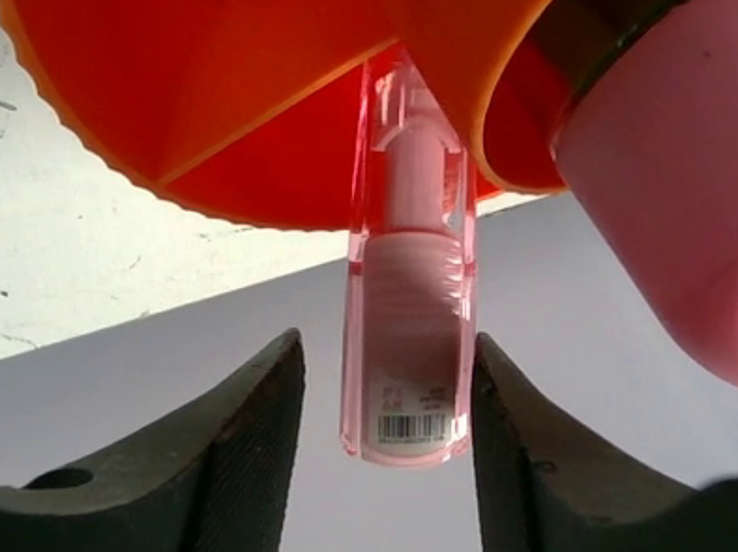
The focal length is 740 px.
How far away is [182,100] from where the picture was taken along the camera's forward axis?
10.8cm

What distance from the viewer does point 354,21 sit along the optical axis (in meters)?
0.099

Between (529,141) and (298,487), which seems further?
(298,487)

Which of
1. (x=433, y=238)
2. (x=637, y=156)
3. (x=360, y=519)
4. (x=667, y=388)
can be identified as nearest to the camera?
(x=637, y=156)

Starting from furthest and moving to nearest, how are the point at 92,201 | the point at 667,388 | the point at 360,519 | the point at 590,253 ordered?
1. the point at 590,253
2. the point at 667,388
3. the point at 360,519
4. the point at 92,201

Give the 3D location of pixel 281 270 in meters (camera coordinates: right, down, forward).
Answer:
(-0.039, -0.003, 0.332)

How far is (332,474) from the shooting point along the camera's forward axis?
386 mm

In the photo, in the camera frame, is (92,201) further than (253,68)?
Yes

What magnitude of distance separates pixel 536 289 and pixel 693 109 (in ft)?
1.294

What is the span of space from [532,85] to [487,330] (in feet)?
0.160

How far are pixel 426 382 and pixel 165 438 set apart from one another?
0.055 meters

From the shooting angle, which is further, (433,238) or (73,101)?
(433,238)

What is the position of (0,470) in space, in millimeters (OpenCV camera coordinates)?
(-21, 11, 43)

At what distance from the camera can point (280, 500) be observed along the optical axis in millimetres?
131

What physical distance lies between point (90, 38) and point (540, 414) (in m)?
0.079

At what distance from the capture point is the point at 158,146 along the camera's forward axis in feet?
0.347

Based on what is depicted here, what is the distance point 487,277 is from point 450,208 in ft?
1.088

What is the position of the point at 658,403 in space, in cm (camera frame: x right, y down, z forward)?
(17.4, 7.7, 43.7)

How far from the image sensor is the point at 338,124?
139mm

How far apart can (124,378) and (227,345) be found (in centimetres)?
5.6

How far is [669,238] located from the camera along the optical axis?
0.232 feet

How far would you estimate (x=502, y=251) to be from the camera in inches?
18.12

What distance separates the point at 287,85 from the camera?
10.2 cm
